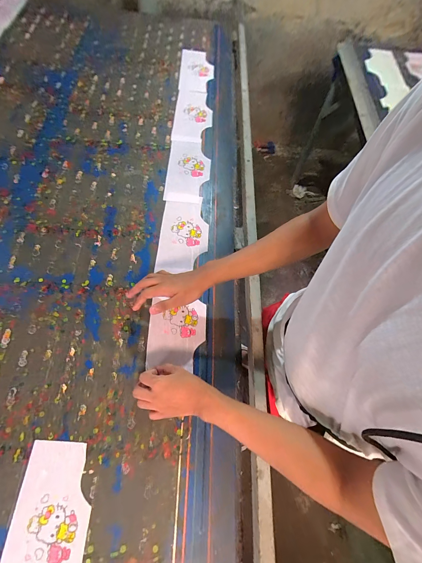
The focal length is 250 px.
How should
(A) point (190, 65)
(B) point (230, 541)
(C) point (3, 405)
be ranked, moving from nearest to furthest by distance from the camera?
1. (B) point (230, 541)
2. (C) point (3, 405)
3. (A) point (190, 65)

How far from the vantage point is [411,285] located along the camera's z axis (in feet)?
0.72

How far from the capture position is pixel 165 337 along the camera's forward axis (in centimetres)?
58.1

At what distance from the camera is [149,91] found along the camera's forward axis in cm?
96.5

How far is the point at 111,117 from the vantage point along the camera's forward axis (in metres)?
0.92

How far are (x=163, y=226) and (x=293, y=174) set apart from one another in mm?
1772

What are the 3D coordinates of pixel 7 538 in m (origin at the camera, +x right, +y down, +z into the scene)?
(-0.361, 0.455, 0.434)

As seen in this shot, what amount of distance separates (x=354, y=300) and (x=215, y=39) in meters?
1.44

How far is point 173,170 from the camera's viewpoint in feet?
2.61

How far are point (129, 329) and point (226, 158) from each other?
0.67 metres

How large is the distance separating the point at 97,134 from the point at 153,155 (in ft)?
0.75

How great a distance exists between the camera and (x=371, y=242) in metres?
0.27

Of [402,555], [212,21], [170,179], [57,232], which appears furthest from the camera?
[212,21]

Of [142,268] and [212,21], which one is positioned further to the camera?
[212,21]

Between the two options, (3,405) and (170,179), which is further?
(170,179)

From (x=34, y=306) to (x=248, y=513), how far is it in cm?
68.0

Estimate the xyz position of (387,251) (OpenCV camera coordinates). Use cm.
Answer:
(17.8, -3.1, 24.8)

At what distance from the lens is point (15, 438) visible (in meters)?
0.49

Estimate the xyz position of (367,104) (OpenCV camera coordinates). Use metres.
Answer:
(0.704, -0.793, 1.103)

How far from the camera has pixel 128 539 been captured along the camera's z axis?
1.461ft

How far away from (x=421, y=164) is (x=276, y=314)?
467mm

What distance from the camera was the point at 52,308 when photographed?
1.965 ft

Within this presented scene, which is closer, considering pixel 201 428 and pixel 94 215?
pixel 201 428
